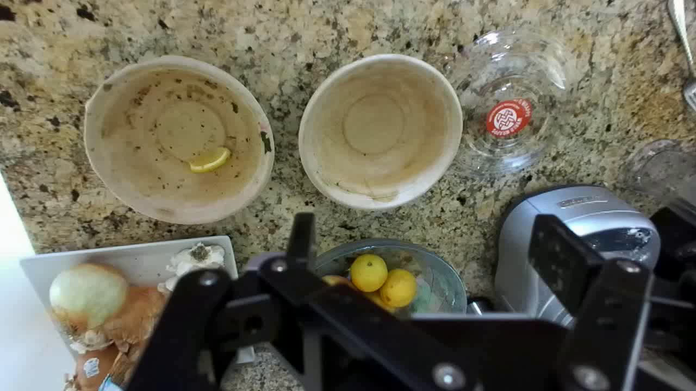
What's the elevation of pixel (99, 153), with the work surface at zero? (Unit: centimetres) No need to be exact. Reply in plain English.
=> Relative to the work surface, the height of pixel (99, 153) is 5 centimetres.
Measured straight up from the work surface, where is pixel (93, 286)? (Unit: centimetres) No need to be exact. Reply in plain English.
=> Relative to the work surface, the height of pixel (93, 286) is 6 centimetres.
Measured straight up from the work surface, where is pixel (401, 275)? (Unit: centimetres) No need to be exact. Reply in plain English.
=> Measured up from the work surface, pixel (401, 275) is at 6 centimetres.
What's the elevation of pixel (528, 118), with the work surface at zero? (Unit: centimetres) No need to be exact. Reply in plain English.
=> Relative to the work surface, the height of pixel (528, 118) is 2 centimetres.
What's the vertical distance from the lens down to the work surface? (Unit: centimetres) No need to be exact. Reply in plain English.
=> The lens's height over the work surface is 51 centimetres.
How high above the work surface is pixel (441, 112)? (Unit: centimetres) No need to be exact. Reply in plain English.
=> Measured up from the work surface, pixel (441, 112) is at 4 centimetres.
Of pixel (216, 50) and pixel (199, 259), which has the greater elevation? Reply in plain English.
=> Of pixel (216, 50) and pixel (199, 259), pixel (199, 259) is higher.
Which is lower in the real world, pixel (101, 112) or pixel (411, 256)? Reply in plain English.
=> The one that's lower is pixel (411, 256).
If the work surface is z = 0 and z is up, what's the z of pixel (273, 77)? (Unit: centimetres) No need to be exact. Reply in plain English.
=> Measured up from the work surface, pixel (273, 77) is at 0 centimetres.
